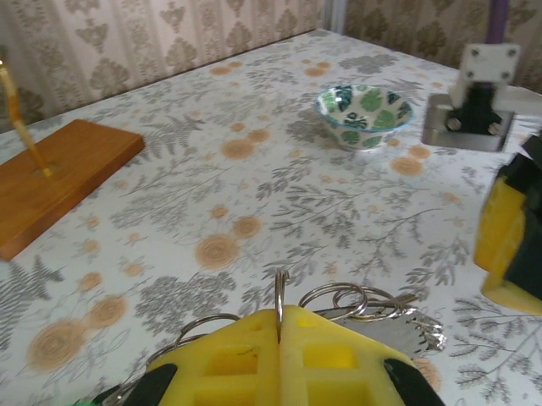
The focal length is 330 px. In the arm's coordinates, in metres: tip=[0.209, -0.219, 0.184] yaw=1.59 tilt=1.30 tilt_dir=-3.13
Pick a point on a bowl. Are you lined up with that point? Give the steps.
Bowl: pixel (365, 114)
Spot straight below the gripper: below the image
Gap right in the image ≈ 0.129 m
Gap up in the image ≈ 0.390 m
Image right, in the arm's axes = (cos(yaw), sin(yaw)) = (cos(1.59), sin(1.59)) = (-0.019, 1.000)
Image up, in the arm's axes = (-sin(yaw), cos(yaw)) = (-1.000, -0.019)
Move = gap right · image right + gap up · image up = 0.129 · (-0.019, 1.000) + 0.390 · (-1.000, -0.019) = (-0.392, 0.122) m
Goal = tip + move = (0.209, -0.219) + (-0.392, 0.122) = (-0.183, -0.097) m
Length of the move = √((-0.392)² + 0.122²) = 0.411 m
Lined up (within 0.02 m)? 0.411 ≥ 0.02, so no
